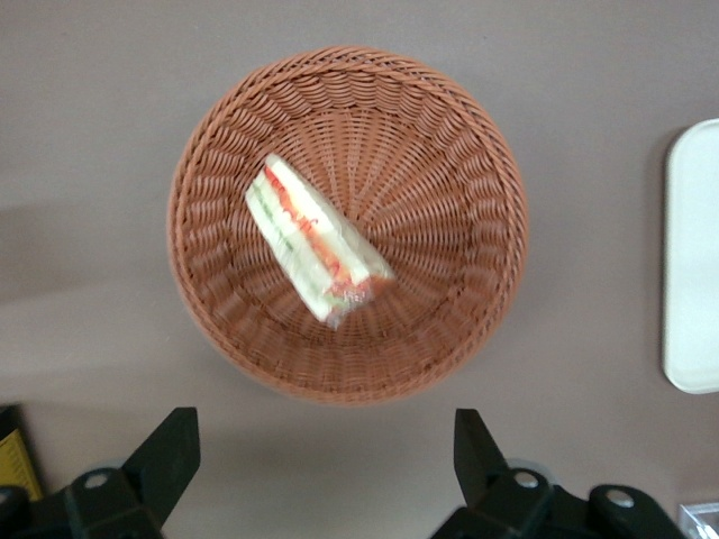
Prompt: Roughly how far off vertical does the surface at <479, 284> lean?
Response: 26 deg

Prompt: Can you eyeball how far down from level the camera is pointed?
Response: 76 deg

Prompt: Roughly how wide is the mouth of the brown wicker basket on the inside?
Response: 0.273 meters

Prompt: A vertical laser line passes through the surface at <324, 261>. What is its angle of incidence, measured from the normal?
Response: 41 deg

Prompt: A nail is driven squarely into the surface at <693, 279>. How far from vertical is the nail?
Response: 0 deg

